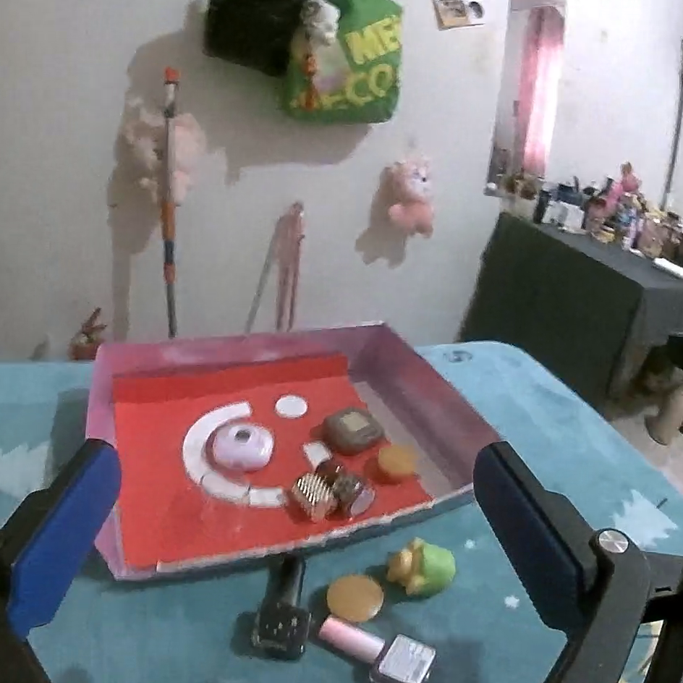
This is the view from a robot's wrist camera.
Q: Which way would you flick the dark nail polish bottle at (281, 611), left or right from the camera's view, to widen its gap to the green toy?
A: Left
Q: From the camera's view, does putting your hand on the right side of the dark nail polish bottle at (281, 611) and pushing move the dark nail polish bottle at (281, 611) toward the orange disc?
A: No
